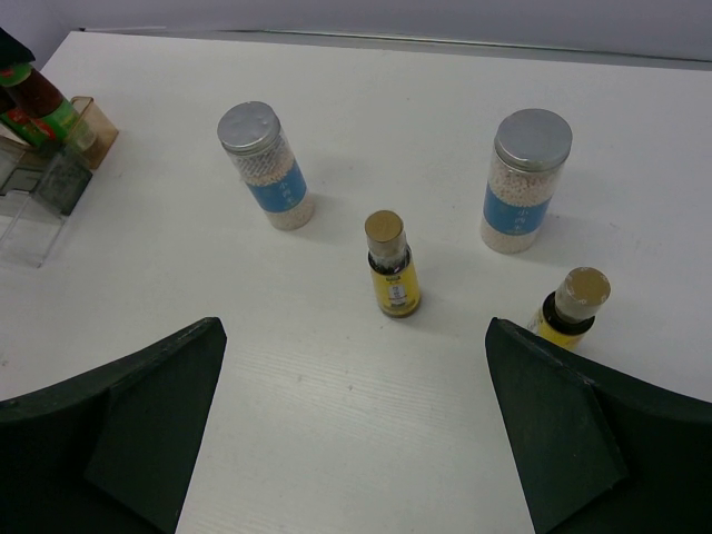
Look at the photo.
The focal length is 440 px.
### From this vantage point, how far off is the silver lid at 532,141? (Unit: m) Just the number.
0.34

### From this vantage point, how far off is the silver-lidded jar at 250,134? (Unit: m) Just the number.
0.40

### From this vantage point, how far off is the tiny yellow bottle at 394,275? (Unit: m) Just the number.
0.36

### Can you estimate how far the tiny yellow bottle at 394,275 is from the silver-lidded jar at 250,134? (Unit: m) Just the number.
0.18

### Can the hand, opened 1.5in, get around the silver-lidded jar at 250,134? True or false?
false

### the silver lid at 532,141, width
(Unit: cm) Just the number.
6

